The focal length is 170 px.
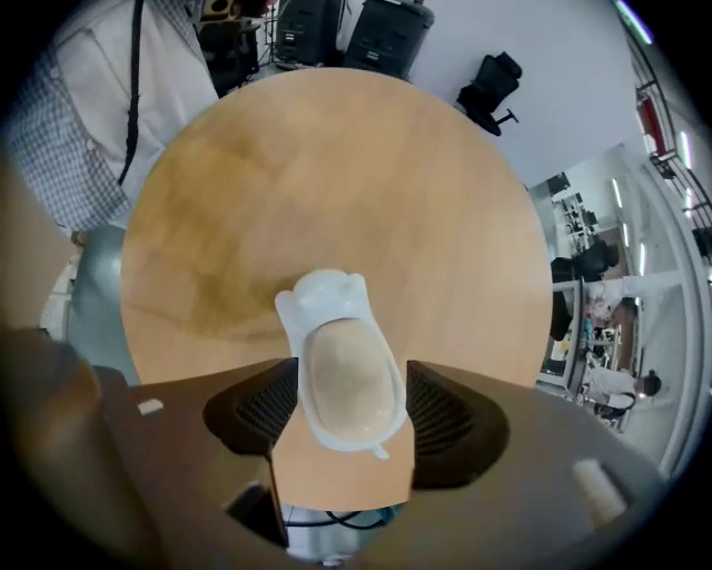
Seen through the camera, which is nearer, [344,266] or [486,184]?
[344,266]

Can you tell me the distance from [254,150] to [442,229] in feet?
0.96

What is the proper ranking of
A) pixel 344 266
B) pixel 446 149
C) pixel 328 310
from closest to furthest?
1. pixel 328 310
2. pixel 344 266
3. pixel 446 149

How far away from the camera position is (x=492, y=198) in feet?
0.96

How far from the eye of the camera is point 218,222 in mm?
155

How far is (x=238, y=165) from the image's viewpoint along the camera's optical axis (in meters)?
0.16

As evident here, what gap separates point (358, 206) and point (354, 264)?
0.07m

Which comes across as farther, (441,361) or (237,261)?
(441,361)

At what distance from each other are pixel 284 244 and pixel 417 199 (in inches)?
7.75

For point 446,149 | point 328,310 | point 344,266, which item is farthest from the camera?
point 446,149

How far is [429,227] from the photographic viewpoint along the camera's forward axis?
0.23m

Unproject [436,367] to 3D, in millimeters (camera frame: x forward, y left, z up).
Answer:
(68, -38, -41)

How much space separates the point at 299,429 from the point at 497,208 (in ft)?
1.77

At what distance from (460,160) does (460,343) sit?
0.36 m

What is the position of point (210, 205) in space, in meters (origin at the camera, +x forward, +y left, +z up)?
(0.152, 0.171, 0.088)

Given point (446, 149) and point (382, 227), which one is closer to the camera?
point (382, 227)

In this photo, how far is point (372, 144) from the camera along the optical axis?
218 mm

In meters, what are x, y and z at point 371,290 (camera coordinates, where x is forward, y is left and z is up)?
(0.195, -0.019, -0.012)

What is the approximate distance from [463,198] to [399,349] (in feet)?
0.93

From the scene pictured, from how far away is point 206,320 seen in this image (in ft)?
0.47

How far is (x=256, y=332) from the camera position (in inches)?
6.30

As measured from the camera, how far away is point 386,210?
21.2 centimetres

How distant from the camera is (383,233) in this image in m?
0.21
